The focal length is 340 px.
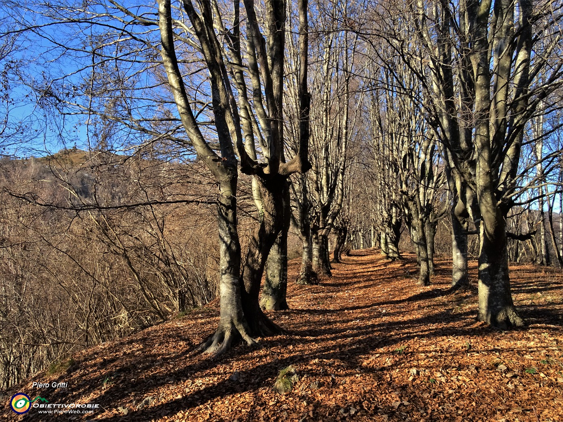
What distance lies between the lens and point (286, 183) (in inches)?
262

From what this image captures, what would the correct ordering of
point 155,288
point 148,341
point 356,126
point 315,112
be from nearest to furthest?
point 148,341 → point 155,288 → point 315,112 → point 356,126

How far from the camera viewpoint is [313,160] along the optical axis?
11.7 meters

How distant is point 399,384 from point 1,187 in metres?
6.09

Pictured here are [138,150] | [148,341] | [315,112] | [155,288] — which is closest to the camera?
[148,341]

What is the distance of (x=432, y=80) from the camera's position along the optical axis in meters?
7.15

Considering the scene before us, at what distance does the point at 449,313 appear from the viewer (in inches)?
231

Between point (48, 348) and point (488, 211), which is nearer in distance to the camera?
point (488, 211)

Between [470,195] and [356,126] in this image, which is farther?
[356,126]

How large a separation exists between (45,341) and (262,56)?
6741 millimetres

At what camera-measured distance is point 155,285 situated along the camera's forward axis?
827cm

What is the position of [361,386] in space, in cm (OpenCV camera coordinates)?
(80, 176, 341)

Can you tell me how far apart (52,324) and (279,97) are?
641 centimetres

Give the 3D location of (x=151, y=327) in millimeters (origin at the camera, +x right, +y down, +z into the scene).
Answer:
(-2498, 2235, 6543)

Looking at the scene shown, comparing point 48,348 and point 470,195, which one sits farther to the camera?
point 48,348

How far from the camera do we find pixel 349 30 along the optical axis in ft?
14.2

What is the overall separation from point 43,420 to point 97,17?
5442mm

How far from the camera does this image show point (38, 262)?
22.7 feet

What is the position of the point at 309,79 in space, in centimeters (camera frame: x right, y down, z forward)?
(97, -447, 1160)

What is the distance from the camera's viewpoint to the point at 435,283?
934 cm

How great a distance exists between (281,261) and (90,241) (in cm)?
411

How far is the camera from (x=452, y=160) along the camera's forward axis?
5410 millimetres

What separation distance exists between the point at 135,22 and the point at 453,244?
7829 millimetres
